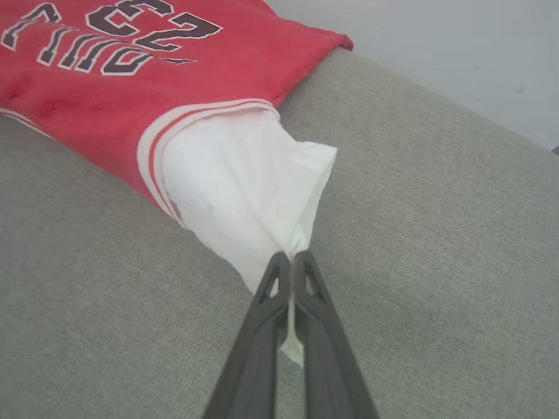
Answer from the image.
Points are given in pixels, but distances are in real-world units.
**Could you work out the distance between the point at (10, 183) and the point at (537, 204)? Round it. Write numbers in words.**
Forty-two centimetres

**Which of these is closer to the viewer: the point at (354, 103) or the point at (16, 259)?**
The point at (16, 259)

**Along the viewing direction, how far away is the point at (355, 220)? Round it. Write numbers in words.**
Twenty-one centimetres

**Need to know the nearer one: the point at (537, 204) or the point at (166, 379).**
The point at (166, 379)

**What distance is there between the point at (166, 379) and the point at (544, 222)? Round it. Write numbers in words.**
Thirty-one centimetres

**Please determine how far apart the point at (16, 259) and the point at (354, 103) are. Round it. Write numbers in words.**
Twenty-nine centimetres

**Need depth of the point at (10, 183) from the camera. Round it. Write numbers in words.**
Twenty-one centimetres

